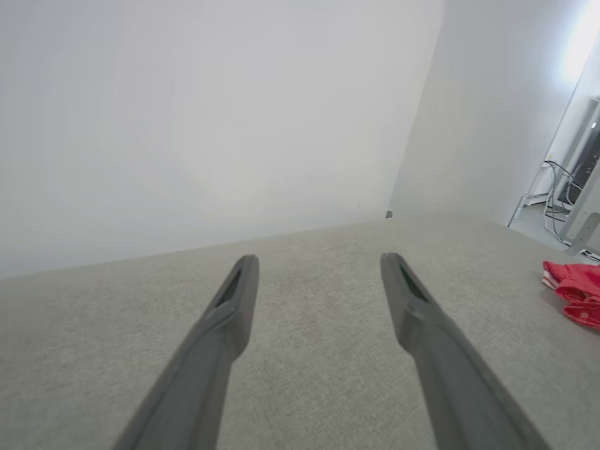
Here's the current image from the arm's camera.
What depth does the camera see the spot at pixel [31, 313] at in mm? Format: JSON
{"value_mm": 248}

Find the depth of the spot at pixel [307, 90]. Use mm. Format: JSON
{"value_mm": 475}

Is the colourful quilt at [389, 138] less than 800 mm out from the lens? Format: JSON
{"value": null}

